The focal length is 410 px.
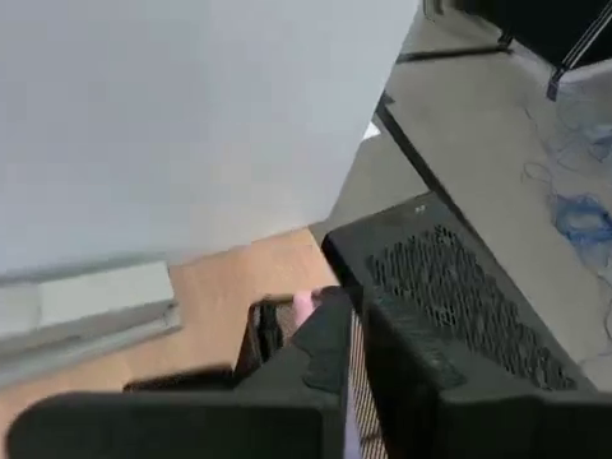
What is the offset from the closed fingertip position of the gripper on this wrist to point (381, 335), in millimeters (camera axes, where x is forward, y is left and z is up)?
(-26, -2, -2)

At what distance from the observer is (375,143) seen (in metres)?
1.66

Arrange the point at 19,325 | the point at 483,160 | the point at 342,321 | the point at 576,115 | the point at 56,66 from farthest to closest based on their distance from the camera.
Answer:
1. the point at 576,115
2. the point at 483,160
3. the point at 19,325
4. the point at 56,66
5. the point at 342,321

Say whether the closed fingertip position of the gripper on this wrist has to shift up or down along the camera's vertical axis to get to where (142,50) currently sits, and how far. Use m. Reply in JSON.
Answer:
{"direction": "up", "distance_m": 0.079}

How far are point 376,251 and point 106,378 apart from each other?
0.50 meters

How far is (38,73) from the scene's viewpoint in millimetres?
129

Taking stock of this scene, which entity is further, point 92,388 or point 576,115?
point 576,115

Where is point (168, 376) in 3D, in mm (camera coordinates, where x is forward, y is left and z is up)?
(217, 72, -78)

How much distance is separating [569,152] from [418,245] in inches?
63.86

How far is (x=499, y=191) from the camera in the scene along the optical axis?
1641 mm

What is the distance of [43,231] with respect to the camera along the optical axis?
0.18m

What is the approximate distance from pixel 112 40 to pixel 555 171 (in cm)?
202.3

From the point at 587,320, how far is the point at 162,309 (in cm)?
156.7

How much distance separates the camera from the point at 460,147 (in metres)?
1.75

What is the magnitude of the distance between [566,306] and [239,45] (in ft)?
5.16

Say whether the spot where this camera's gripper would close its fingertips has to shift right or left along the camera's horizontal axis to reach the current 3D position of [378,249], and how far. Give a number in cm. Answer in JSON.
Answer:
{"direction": "right", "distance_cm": 10.4}

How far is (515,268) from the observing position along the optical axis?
56.73 inches

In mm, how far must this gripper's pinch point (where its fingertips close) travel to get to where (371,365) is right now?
20

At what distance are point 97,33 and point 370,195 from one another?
140.4cm

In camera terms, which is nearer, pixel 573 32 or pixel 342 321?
pixel 342 321

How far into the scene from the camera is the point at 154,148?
0.18 m

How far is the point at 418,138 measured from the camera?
1.73 meters

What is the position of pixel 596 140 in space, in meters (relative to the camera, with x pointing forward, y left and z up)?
(1.970, -1.420, 0.434)

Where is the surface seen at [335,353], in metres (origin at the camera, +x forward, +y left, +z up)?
(0.068, -0.005, -0.021)

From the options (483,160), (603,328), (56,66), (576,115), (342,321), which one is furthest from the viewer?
(576,115)

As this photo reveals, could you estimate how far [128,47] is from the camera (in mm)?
136

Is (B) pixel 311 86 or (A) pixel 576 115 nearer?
(B) pixel 311 86
